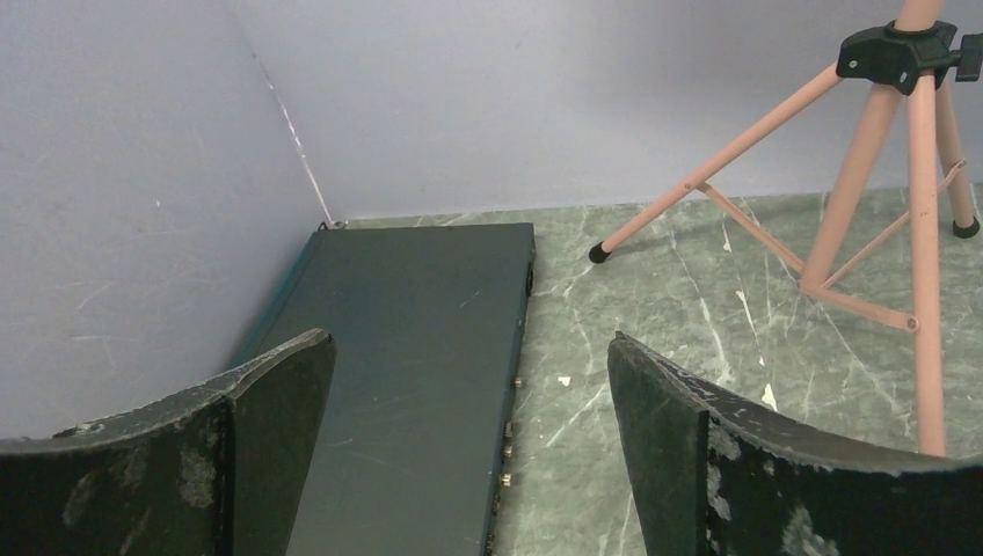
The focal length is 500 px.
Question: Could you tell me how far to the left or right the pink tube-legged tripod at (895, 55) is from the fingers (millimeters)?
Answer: I'd say 249 mm right.

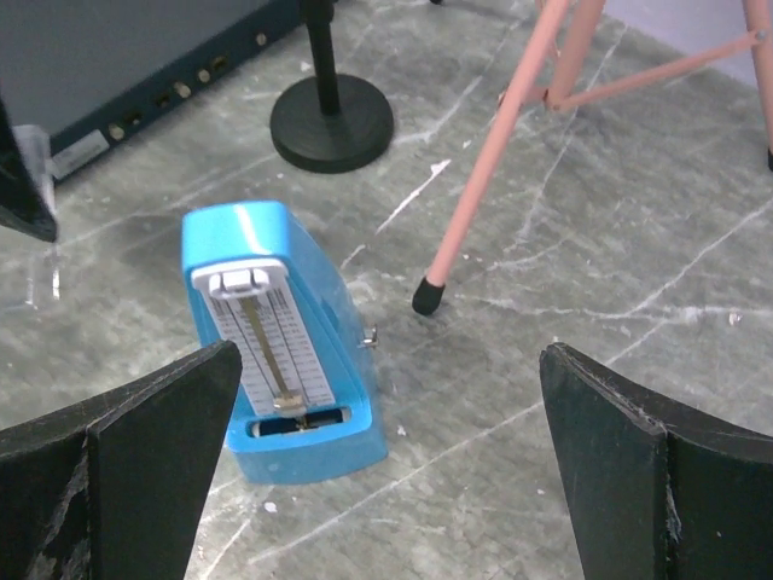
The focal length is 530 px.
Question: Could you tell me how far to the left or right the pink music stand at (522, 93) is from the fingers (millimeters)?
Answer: I'd say 72 mm right.

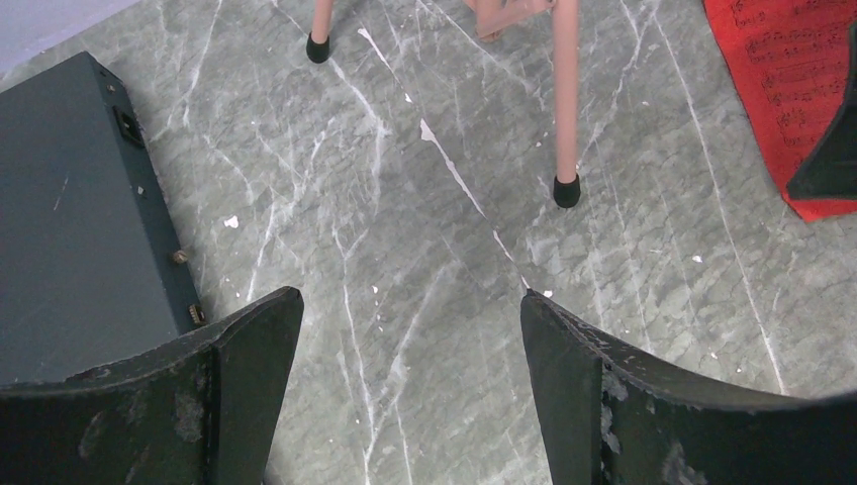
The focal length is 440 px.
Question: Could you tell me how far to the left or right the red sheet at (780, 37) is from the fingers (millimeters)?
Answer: I'd say 292 mm right.

